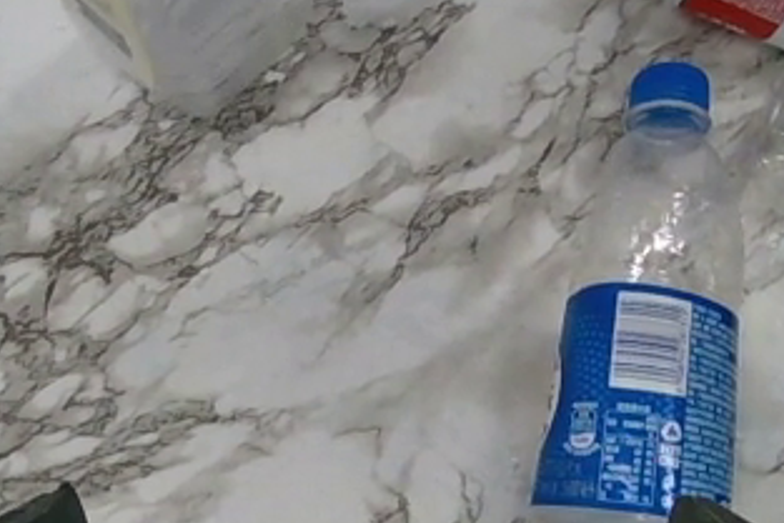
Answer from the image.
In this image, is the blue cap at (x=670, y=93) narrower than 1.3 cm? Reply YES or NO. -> NO
